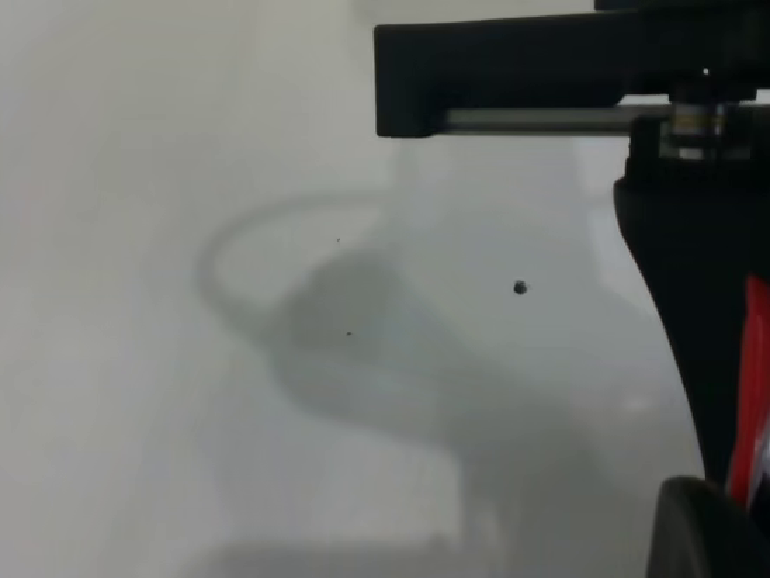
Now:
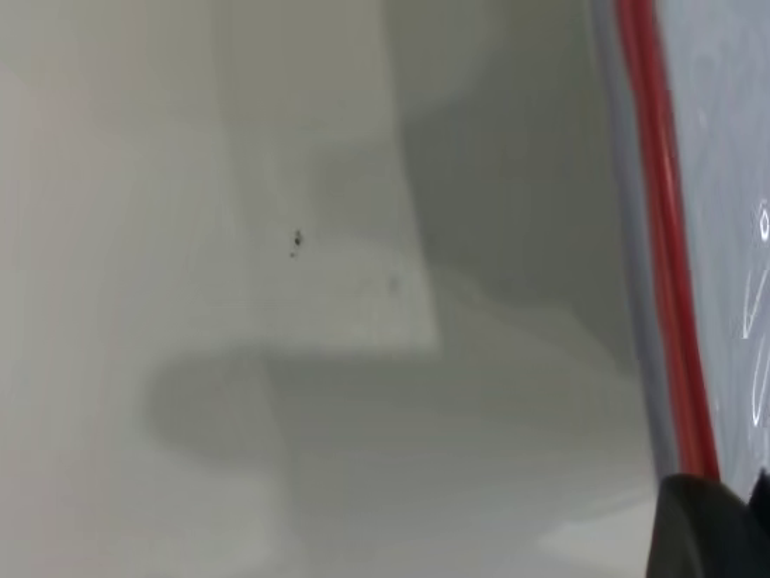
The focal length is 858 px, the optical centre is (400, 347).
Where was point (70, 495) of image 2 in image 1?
out of view
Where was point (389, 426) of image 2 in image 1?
out of view
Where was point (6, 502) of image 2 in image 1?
out of view
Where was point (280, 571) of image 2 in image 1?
out of view
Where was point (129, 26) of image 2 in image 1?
[18, 430]
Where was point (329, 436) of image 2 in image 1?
out of view
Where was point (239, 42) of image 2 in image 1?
[121, 429]
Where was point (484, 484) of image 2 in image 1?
out of view
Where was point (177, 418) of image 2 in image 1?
out of view
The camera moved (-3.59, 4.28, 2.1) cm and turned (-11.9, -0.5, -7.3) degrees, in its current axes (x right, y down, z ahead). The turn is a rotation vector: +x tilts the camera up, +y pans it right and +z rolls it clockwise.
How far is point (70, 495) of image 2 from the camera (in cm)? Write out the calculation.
In image 1: out of view, so can't triangulate
Estimated depth: about 22.2 cm
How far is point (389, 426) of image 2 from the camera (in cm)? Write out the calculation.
In image 1: out of view, so can't triangulate
Estimated depth: about 23.5 cm
